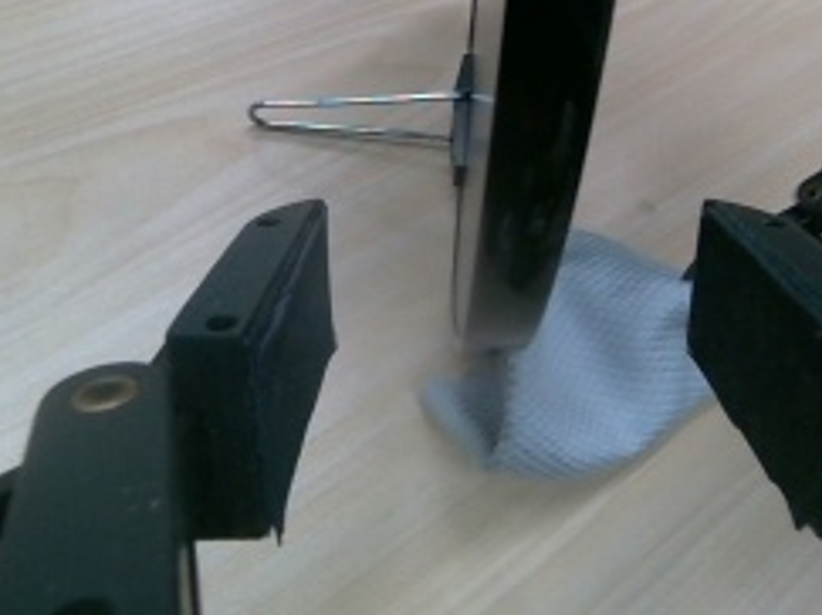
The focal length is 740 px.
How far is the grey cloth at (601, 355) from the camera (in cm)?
21.6
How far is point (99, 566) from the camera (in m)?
0.051
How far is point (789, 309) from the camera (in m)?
0.079
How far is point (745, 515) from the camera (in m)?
0.228
